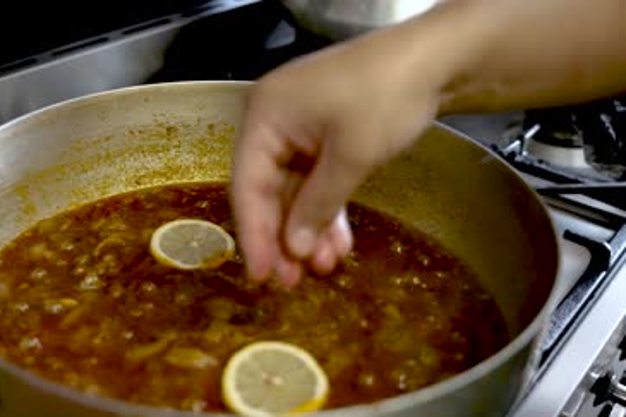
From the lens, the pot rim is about 60.2 centimetres away.
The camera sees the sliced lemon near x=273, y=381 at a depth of 73.8 centimetres.
